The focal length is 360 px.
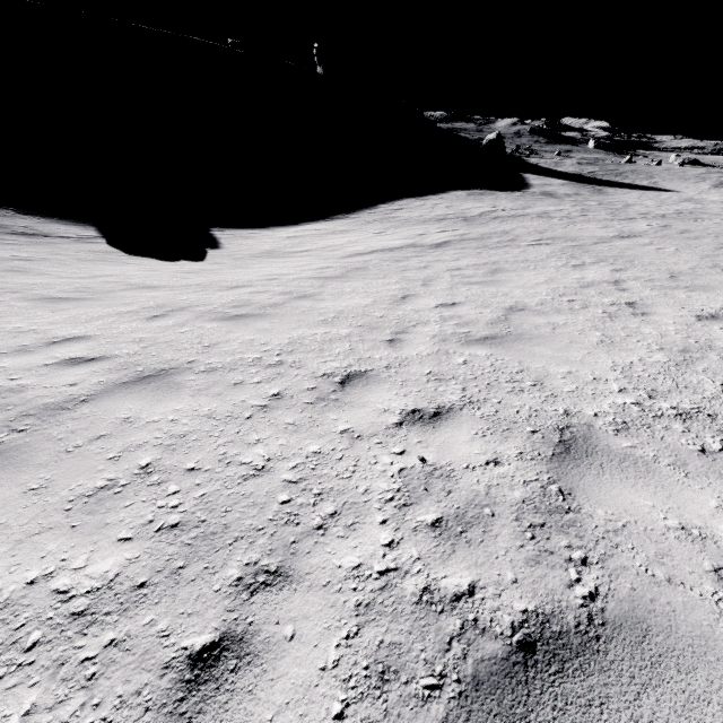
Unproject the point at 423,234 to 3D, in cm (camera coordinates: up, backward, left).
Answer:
(650, -1848, -315)

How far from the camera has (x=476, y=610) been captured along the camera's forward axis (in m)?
1.71

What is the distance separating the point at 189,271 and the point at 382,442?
1048cm

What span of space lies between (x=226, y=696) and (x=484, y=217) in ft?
81.4

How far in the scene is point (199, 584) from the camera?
182 centimetres

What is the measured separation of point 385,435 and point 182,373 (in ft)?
8.16

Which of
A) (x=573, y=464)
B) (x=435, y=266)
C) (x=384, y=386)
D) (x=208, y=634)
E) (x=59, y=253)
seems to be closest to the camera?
(x=208, y=634)

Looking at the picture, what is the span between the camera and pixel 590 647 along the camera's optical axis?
158 centimetres

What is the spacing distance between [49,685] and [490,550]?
2.05m

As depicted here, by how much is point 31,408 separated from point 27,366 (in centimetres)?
126

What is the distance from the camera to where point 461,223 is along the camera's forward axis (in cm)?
2108

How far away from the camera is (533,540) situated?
2064 mm

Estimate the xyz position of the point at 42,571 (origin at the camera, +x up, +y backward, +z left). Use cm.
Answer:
(-108, -186, 164)

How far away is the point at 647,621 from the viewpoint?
1678 millimetres

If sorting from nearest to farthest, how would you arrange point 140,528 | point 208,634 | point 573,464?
point 208,634 → point 140,528 → point 573,464

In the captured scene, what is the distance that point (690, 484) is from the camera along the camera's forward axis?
249 centimetres

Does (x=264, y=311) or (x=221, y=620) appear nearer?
(x=221, y=620)

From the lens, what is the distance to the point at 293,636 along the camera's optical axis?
5.28 feet

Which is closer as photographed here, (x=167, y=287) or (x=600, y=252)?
(x=167, y=287)

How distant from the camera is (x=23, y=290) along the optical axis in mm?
7742

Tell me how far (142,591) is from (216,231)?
21233 mm

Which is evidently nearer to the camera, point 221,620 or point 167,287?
point 221,620

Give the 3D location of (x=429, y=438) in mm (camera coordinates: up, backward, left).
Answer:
(-642, -2998, -567)
